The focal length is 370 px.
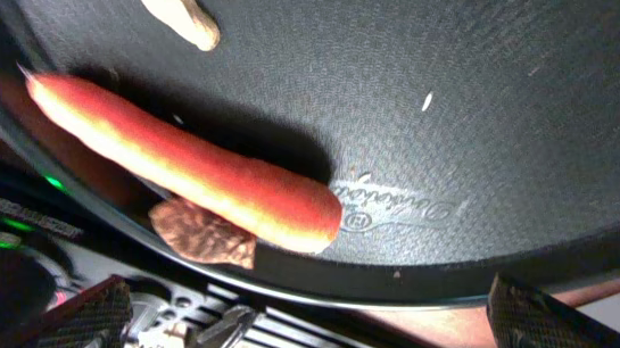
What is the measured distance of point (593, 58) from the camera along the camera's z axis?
0.138 m

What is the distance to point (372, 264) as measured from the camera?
0.758 feet

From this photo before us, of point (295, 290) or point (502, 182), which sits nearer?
point (502, 182)

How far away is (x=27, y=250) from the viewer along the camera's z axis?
0.167 m

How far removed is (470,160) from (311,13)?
3.97 inches

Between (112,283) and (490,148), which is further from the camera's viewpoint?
(490,148)

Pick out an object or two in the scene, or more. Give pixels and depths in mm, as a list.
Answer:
- pebbled round black tray [494,96]: 149 mm

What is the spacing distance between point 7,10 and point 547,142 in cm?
22.1

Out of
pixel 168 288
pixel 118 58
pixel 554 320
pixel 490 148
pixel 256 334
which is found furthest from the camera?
pixel 256 334

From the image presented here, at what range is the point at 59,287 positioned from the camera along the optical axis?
7.65 inches

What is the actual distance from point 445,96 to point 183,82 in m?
0.105

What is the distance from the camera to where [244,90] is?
0.486 feet

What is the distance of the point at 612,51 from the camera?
136 millimetres

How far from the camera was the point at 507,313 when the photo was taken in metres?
0.087

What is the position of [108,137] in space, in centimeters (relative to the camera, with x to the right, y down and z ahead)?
(-7.7, -1.4, 14.1)

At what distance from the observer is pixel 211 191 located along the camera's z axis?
152 millimetres

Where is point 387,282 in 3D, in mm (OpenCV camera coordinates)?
(49, 68, 234)

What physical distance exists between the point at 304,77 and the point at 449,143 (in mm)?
73
